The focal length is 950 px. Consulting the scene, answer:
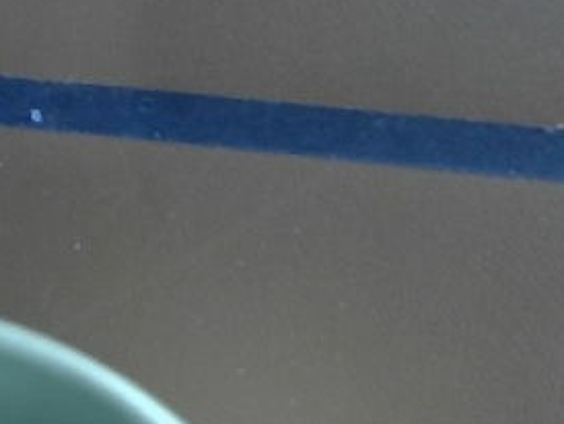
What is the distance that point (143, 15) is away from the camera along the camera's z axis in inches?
7.37

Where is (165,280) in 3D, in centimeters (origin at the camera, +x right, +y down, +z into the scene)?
(-2.3, 1.3, 18.4)

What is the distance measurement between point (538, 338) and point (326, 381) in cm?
4.0

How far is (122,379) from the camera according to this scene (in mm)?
182

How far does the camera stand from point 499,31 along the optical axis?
0.183 metres

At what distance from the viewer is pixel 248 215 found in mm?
184

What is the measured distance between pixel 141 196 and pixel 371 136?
1.81 inches

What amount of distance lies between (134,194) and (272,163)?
28mm

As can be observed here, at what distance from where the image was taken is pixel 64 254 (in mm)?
185

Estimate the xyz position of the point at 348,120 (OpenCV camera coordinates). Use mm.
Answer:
(13, -17, 184)

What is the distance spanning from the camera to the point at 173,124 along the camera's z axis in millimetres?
186

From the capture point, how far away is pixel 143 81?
186mm

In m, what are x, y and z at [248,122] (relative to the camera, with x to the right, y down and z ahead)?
(-0.007, -0.017, 0.185)

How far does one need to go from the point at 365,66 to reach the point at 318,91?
0.010 meters

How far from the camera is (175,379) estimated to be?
0.182m

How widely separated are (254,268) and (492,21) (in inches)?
2.56

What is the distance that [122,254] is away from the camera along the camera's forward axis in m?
0.185

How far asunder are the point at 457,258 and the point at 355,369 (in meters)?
0.029
